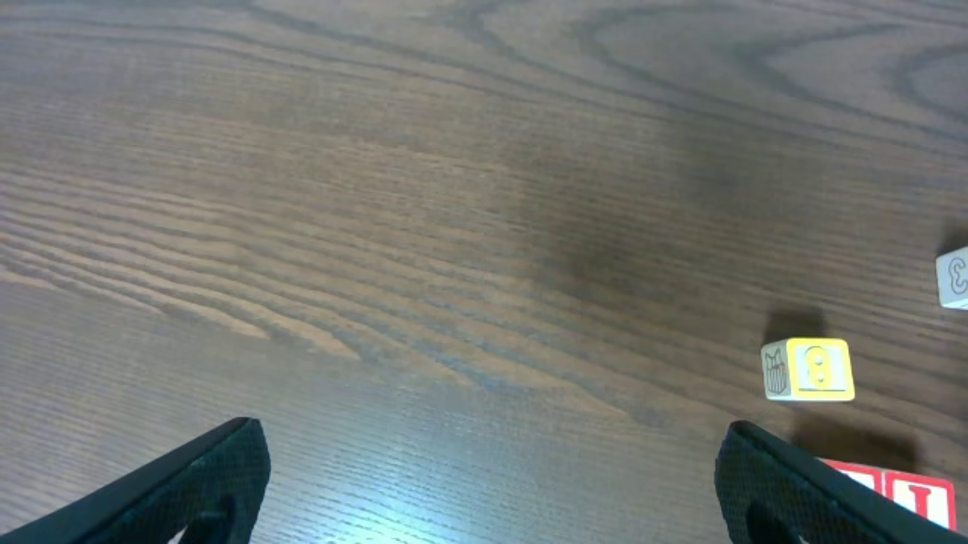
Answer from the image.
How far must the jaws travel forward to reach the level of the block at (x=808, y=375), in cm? 12.4 cm
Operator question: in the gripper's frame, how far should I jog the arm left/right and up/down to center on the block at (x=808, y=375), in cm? 15.9 cm right / 7.9 cm down
